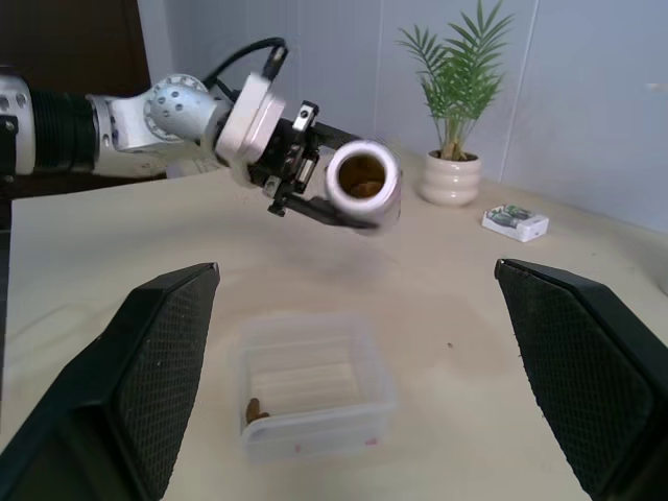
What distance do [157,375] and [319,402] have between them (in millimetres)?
260

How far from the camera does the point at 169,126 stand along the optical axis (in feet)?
1.045

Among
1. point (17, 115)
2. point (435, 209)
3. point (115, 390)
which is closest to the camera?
point (115, 390)

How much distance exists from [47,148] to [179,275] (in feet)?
0.935

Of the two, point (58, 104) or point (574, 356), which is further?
point (58, 104)

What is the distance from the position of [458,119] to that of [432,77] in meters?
0.081

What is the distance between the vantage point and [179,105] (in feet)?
1.029

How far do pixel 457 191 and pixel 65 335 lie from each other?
0.570m

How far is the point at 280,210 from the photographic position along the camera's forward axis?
0.353 meters

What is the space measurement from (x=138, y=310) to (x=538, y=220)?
62.5 centimetres

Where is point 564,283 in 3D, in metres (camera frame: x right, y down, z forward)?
(0.044, 0.007, 0.078)

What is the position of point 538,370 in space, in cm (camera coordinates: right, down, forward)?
(4.2, 2.5, 8.4)

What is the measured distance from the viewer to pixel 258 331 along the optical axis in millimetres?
355

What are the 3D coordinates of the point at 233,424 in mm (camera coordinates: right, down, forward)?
(-68, 124, 288)

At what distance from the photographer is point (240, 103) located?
29.9cm

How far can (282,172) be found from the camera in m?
0.323

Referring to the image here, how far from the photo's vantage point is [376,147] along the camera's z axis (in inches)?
10.58

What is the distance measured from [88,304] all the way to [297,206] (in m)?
0.250

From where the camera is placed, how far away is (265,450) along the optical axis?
26.7 cm

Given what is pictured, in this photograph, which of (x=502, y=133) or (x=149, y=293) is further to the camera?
(x=502, y=133)

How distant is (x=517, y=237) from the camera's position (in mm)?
582

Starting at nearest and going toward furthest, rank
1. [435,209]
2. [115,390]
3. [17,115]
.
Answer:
1. [115,390]
2. [17,115]
3. [435,209]

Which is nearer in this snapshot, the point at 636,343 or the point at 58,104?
the point at 636,343
